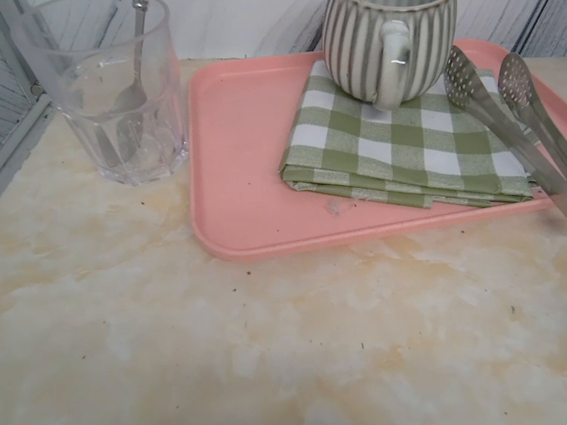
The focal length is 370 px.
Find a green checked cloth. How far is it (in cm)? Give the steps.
Position in the image: (416, 155)
Edge pixels: (294, 123), (514, 157)
Size in the image = √((514 − 294)² + (157 − 123)²) = 223 px
Physical size ≈ 15.8 cm
Distance = focal length × physical size ÷ size in the image = 370 × 15.8 ÷ 223 = 26.2 cm
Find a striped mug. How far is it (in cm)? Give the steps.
Position in the image: (383, 74)
Edge pixels: (325, 20), (452, 39)
Size in the image = √((452 − 325)² + (39 − 20)²) = 128 px
Physical size ≈ 9.1 cm
Distance = focal length × physical size ÷ size in the image = 370 × 9.1 ÷ 128 = 26.3 cm
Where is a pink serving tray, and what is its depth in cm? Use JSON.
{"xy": [257, 219], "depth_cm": 23.5}
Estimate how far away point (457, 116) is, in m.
0.295
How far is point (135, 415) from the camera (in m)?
0.168
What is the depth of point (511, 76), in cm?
32.1
